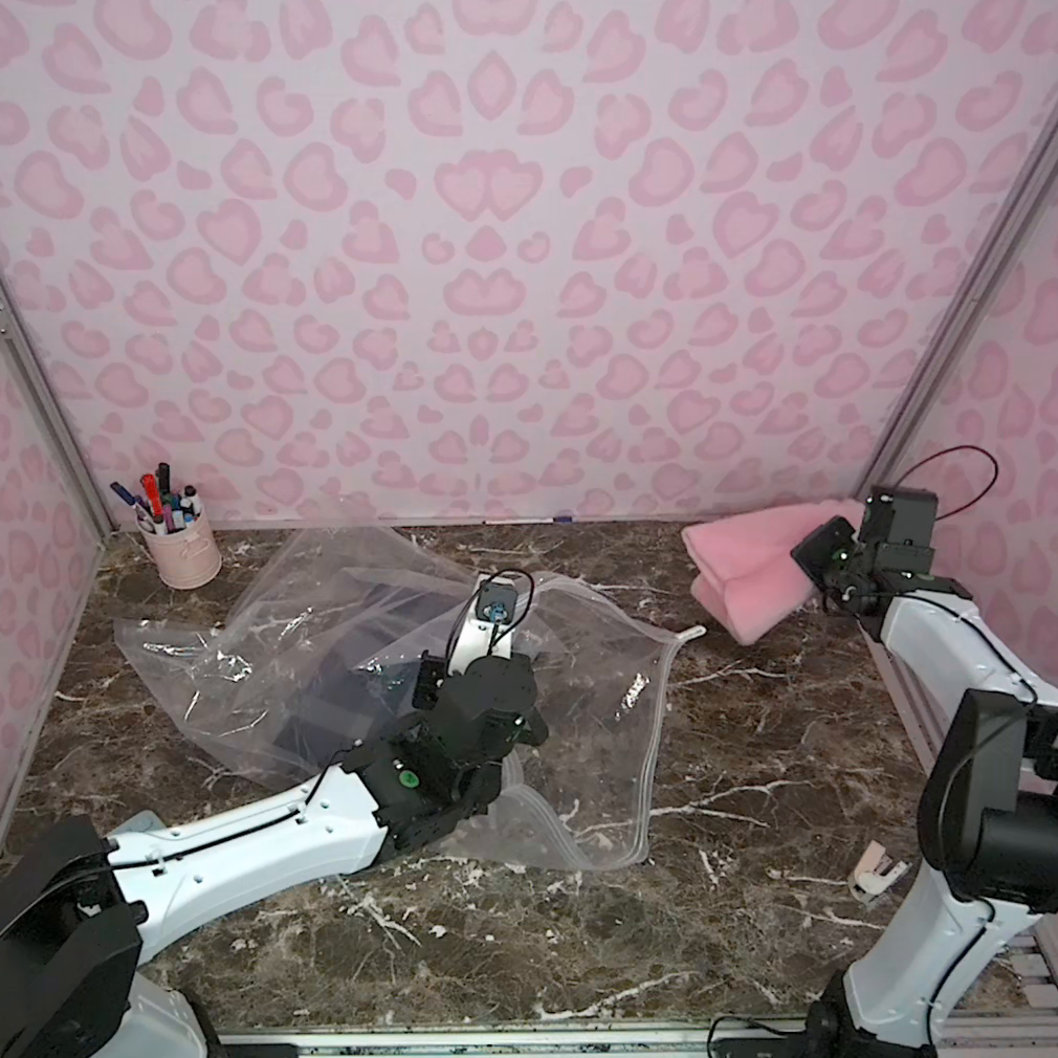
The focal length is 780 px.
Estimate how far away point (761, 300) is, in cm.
99.4
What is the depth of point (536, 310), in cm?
101.4
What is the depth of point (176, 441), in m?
1.153
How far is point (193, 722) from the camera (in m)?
0.943
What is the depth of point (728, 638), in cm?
99.8
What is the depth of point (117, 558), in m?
1.200
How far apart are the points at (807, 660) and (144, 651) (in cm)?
87.6
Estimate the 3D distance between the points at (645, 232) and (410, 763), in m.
0.708
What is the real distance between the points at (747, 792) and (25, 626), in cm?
96.5
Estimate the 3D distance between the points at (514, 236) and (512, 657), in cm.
53.9
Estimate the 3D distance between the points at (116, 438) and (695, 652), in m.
0.885
